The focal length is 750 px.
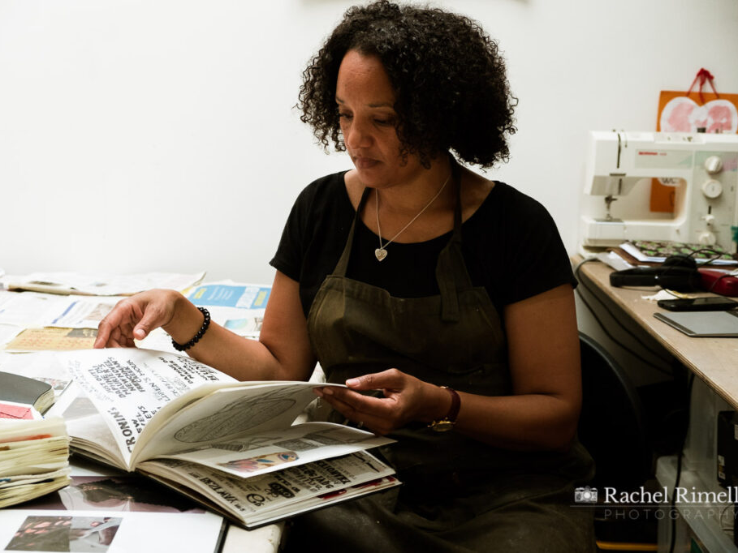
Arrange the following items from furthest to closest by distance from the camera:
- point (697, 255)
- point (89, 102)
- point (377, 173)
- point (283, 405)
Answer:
point (89, 102)
point (697, 255)
point (377, 173)
point (283, 405)

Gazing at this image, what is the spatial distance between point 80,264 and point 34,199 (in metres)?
0.27

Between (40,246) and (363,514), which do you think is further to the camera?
(40,246)

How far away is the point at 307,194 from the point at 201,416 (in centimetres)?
66

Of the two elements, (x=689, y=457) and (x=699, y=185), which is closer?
(x=689, y=457)

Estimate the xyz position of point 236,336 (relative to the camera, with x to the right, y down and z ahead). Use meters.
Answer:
(-0.24, 0.11, 1.33)

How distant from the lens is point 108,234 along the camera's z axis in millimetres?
2519

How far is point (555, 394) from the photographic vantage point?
125 cm

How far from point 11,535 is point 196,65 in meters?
1.90

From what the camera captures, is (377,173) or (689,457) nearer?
(377,173)

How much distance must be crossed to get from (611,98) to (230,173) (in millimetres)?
1246

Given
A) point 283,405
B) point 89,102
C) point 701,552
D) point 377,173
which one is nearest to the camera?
point 283,405

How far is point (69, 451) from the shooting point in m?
0.91

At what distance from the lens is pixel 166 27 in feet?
7.81

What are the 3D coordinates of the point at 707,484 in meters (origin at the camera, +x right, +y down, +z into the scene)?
(0.77, 0.48, 1.71)

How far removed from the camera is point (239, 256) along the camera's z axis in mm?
2519

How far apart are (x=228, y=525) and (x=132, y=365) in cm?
32

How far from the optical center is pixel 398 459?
1248 mm

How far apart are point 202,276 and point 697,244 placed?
4.89 ft

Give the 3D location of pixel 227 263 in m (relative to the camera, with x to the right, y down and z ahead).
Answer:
(-0.48, -0.05, 2.53)

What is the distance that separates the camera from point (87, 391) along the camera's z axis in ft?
3.07

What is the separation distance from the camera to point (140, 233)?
251 centimetres

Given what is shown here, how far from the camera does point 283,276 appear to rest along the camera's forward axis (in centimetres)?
142
